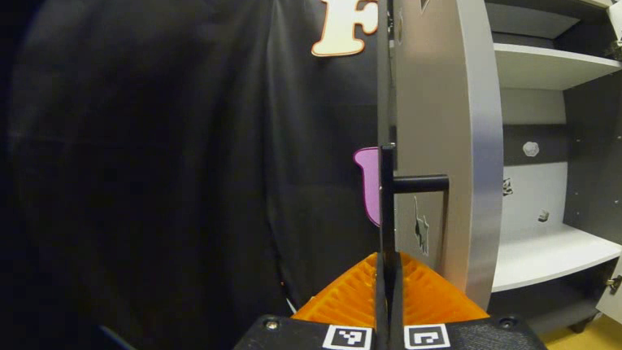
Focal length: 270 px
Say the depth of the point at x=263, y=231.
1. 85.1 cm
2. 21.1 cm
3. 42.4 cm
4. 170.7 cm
1. 85.1 cm
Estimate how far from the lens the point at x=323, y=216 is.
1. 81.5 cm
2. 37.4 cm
1. 81.5 cm
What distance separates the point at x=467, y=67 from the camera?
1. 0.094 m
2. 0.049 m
1. 0.094 m
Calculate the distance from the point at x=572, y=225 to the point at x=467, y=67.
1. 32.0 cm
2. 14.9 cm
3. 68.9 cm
3. 68.9 cm
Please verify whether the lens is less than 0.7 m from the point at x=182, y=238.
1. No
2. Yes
2. Yes
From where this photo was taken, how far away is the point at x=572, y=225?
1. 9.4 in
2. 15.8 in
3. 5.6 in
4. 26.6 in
2. 15.8 in
